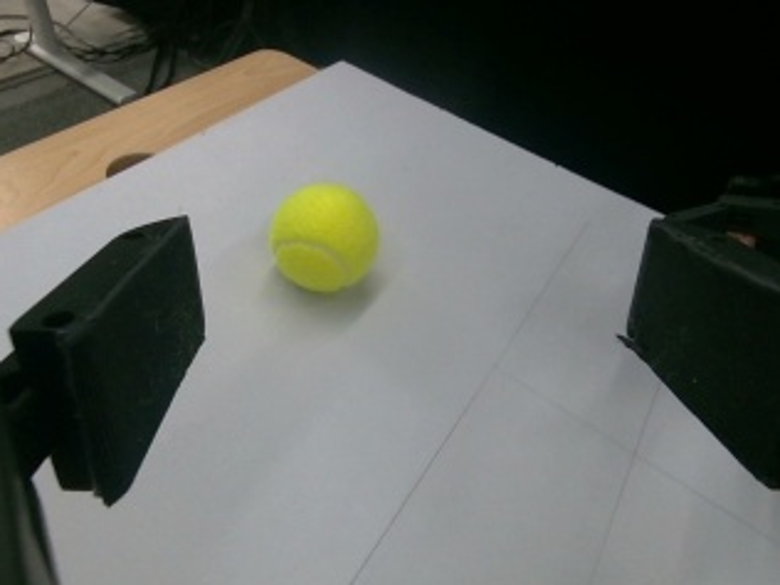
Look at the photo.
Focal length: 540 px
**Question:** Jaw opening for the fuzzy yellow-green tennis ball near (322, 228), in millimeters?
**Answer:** 63mm.

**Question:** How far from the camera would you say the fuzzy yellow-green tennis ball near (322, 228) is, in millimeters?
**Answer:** 303mm.

